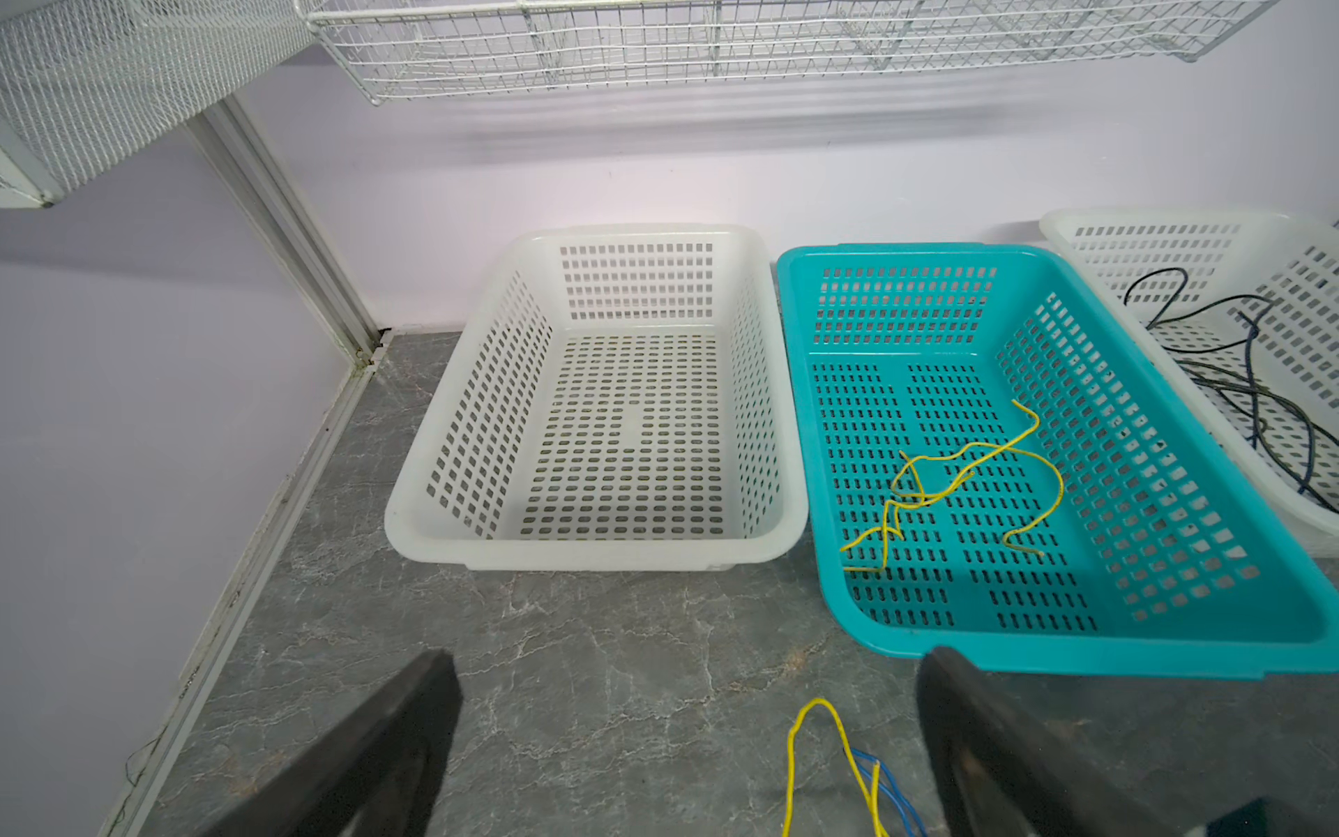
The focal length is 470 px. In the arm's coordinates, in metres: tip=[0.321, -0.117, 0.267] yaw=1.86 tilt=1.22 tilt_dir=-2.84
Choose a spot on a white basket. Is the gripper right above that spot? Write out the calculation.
White basket: at (607, 428)
Spot straight below the gripper: (685, 820)
Error right in the image: about -0.069 m
Error up in the image: about 0.276 m
Image right, in the arm's axes = (cos(yaw), sin(yaw)) = (cos(1.86), sin(1.86)) = (-0.285, 0.958)
Image up, in the arm's axes = (-sin(yaw), cos(yaw)) = (-0.958, -0.285)
Move = error right * image right + error up * image up = -0.069 * (-0.285, 0.958) + 0.276 * (-0.958, -0.285) = (-0.245, -0.145) m
Goal = tip + move = (0.321, -0.117) + (-0.245, -0.145) = (0.076, -0.262) m
Length of the move = sqrt((-0.245)^2 + (-0.145)^2) = 0.285 m
Lined up (within 0.02 m)? 0.285 >= 0.02, so no
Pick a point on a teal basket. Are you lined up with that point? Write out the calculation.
Teal basket: at (1169, 582)
Spot straight below the gripper: (685, 820)
Error right in the image: about 0.317 m
Error up in the image: about 0.103 m
Image right, in the arm's axes = (cos(yaw), sin(yaw)) = (cos(1.86), sin(1.86)) = (-0.285, 0.958)
Image up, in the arm's axes = (-sin(yaw), cos(yaw)) = (-0.958, -0.285)
Move = error right * image right + error up * image up = 0.317 * (-0.285, 0.958) + 0.103 * (-0.958, -0.285) = (-0.189, 0.274) m
Goal = tip + move = (0.321, -0.117) + (-0.189, 0.274) = (0.132, 0.157) m
Length of the move = sqrt((-0.189)^2 + 0.274^2) = 0.333 m
Lined up (within 0.02 m)? 0.333 >= 0.02, so no
